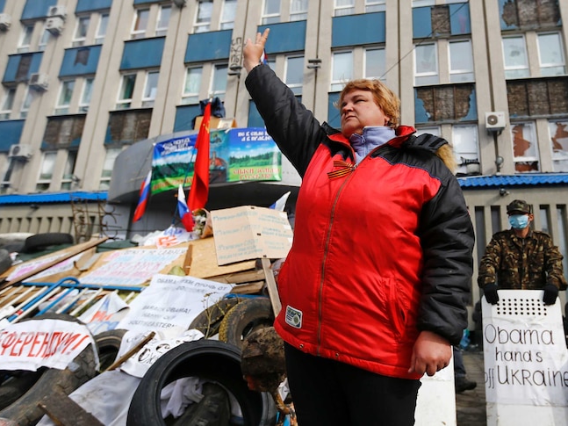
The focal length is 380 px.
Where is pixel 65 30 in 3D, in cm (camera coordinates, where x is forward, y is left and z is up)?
(2033, 1101, 926)

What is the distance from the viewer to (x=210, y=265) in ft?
22.0

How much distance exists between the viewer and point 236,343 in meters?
4.13

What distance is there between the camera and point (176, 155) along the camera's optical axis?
1281 cm

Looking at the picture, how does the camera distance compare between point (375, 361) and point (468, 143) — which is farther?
point (468, 143)

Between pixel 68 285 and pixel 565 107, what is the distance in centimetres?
1439

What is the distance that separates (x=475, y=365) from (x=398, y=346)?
6.41 metres

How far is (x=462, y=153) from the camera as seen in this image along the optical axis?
12479 mm

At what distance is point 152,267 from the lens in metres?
7.16

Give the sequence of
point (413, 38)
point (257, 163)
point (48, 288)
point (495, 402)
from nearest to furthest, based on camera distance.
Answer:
point (495, 402) → point (48, 288) → point (257, 163) → point (413, 38)

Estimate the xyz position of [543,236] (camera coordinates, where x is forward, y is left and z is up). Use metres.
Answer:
(4.19, -3.03, -0.28)

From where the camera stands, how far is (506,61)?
12.9 m

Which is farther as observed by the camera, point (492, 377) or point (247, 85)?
point (492, 377)

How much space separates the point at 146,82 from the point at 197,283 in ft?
49.7

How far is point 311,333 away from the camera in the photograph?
4.81 ft

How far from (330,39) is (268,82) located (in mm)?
15103

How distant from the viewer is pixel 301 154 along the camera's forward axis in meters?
1.93

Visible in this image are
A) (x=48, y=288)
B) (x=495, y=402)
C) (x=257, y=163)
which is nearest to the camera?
(x=495, y=402)

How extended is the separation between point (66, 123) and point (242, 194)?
10600 mm

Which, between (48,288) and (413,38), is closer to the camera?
(48,288)

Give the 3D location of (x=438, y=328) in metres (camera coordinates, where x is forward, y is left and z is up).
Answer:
(1.29, -0.54, -0.40)

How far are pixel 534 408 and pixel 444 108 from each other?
11.7 metres

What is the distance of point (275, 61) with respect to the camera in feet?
53.0
